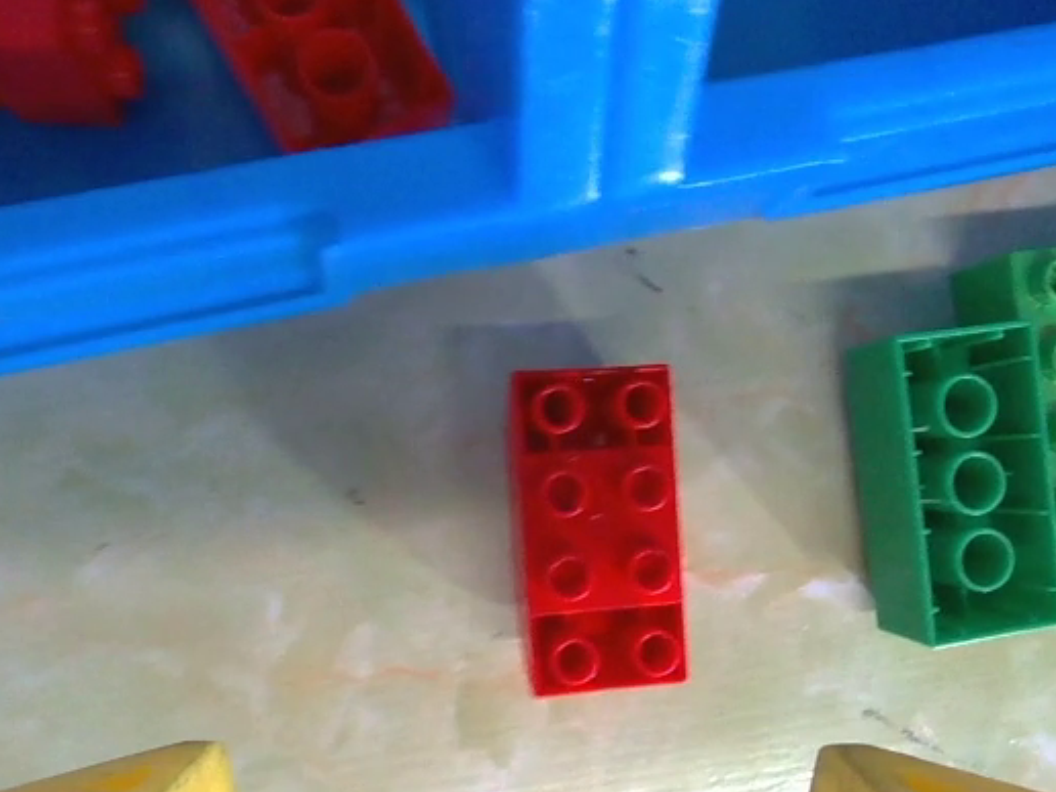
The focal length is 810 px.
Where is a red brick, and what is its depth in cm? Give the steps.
Location: (598, 529)
Opposite edges: (585, 368), (609, 689)
Apparent size = sqrt((609 - 585)^2 + (689 - 368)^2) = 322 px
Actual size ≈ 6.3 cm
Depth = focal length * actual size / apparent size = 810 * 6.3 / 322 = 15.8 cm
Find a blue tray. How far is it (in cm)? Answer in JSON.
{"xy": [269, 238], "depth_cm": 11.5}
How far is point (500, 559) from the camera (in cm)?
17.4
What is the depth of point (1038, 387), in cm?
16.3
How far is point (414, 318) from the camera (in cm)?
17.1
